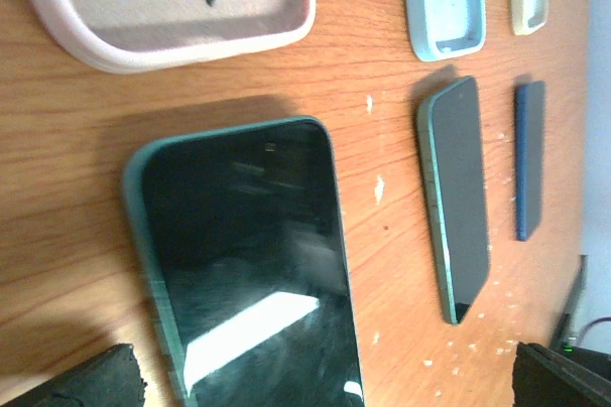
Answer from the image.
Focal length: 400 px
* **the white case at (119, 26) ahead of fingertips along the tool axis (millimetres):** 28
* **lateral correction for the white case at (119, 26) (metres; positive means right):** -0.047
